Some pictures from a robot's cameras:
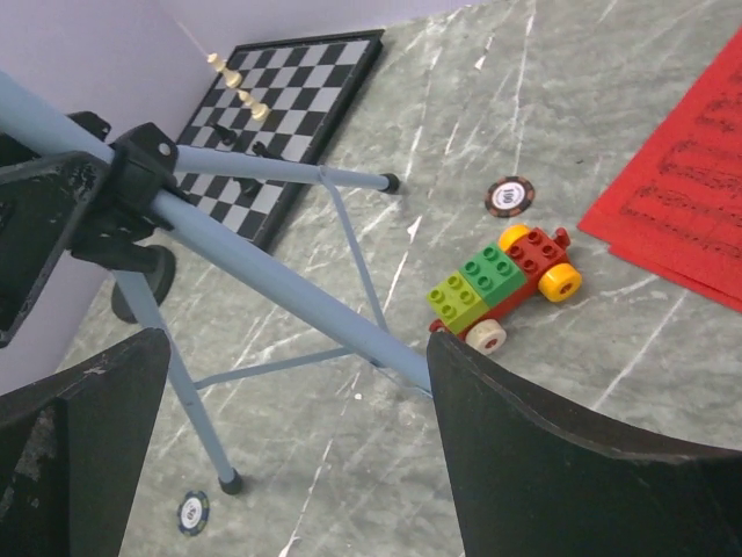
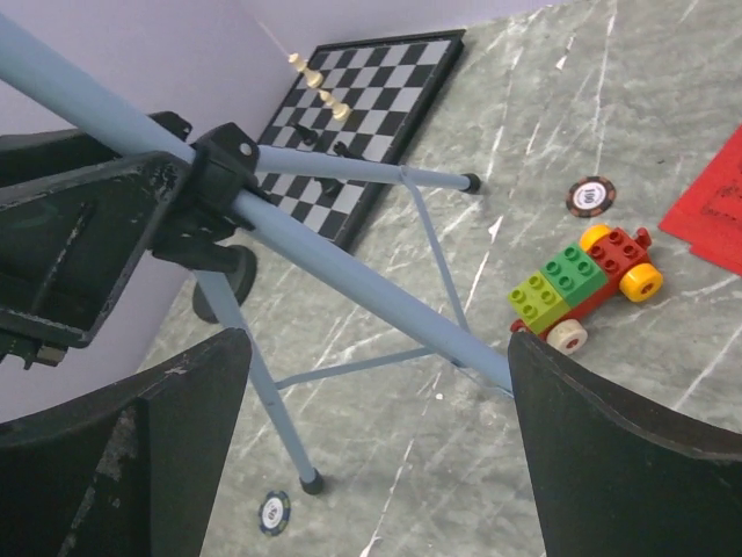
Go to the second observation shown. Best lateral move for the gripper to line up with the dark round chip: right.
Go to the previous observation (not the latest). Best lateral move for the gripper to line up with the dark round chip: right.
